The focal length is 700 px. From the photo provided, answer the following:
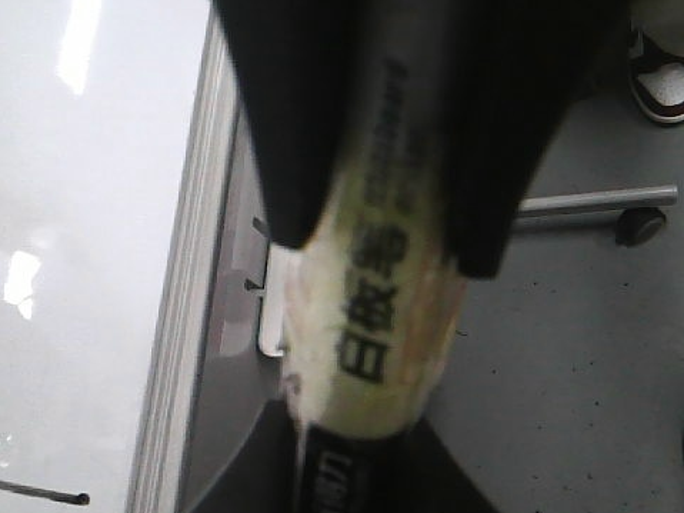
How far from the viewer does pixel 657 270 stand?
3.353 ft

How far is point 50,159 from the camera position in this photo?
0.271 meters

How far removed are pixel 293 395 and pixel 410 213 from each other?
3.4cm

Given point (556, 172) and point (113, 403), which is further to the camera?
point (556, 172)

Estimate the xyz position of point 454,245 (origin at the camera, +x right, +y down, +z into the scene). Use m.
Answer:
(0.013, -0.001, 0.081)

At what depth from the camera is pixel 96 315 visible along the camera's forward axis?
0.865 feet

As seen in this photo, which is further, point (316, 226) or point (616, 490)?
point (616, 490)

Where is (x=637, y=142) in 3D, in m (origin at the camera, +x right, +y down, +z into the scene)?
(0.459, -0.178, 1.101)

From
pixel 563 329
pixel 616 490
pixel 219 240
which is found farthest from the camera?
pixel 563 329

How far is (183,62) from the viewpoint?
0.311m

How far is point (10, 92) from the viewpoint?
26.9cm

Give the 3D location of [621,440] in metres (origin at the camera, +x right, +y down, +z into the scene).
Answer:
(0.377, 0.248, 0.956)

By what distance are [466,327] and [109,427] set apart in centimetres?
87.9

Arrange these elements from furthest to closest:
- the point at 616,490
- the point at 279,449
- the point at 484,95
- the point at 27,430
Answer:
the point at 616,490
the point at 27,430
the point at 279,449
the point at 484,95

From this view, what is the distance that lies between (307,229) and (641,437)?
3.237ft

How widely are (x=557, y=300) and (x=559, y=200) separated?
0.150 meters

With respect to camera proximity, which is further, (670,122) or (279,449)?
(670,122)

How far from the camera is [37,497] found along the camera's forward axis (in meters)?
0.239

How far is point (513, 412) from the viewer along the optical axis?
1.018 meters

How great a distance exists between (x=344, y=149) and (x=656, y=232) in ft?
3.491

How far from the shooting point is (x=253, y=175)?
41.7 centimetres

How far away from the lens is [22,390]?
0.803 ft

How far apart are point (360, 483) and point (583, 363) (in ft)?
3.236
